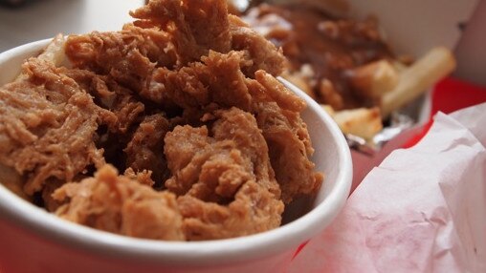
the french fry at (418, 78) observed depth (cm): 50.4
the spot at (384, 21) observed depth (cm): 56.8
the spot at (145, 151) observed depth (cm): 26.0
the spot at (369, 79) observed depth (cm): 49.5
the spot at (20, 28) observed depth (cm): 49.7
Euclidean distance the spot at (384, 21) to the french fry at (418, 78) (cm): 7.7
